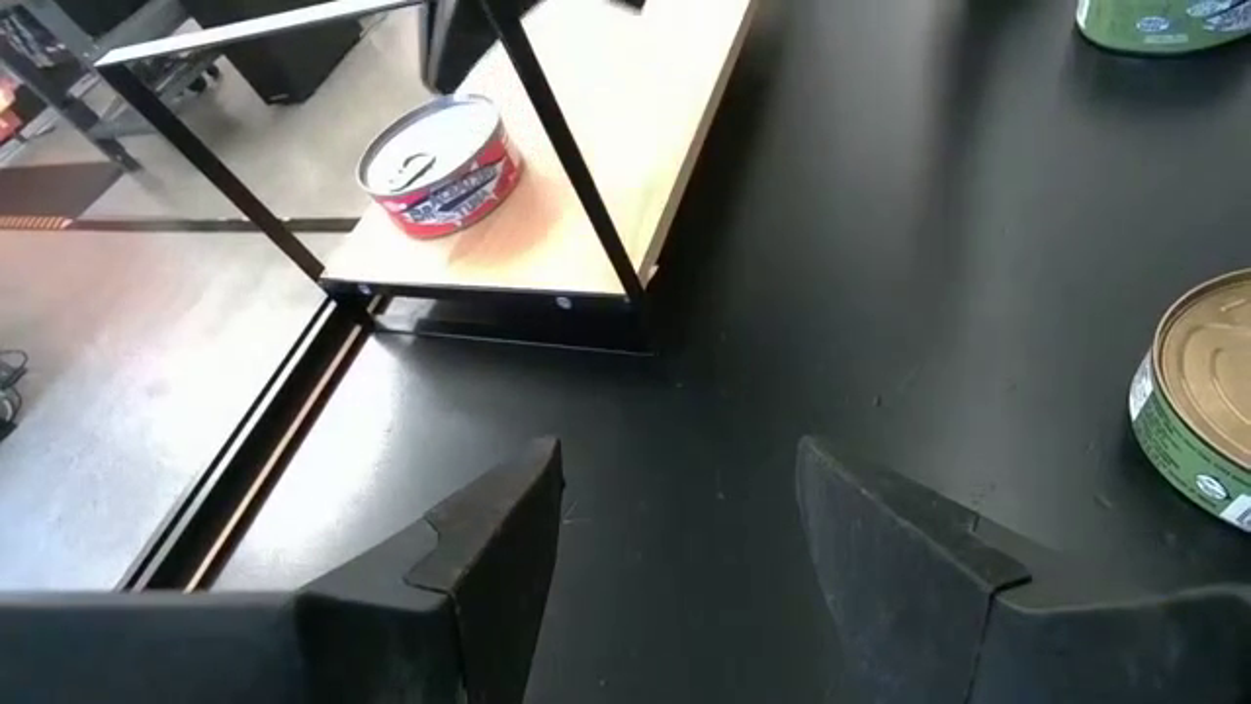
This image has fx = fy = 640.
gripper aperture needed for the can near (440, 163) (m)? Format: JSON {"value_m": 0.075}
